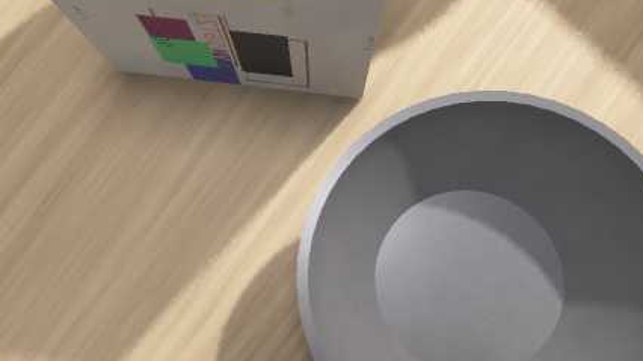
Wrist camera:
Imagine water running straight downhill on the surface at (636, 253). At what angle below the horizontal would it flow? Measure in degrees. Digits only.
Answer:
53
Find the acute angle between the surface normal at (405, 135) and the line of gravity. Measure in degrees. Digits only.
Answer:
60
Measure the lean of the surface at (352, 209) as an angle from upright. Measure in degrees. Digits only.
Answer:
38
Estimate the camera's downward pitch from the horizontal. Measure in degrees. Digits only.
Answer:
79
